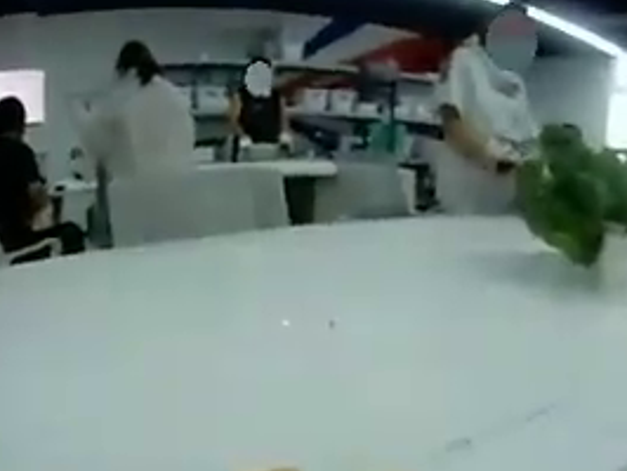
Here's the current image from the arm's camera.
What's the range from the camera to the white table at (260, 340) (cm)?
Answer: Approx. 58.2 cm.
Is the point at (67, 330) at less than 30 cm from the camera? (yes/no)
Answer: No.
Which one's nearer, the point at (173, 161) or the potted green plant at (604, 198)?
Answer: The potted green plant at (604, 198).
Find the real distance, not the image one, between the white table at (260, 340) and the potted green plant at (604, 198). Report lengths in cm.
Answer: Approx. 62.4 cm.
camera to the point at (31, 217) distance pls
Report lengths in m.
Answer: Approx. 2.014 m.
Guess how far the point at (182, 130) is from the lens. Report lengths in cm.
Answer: Approx. 243.2 cm.
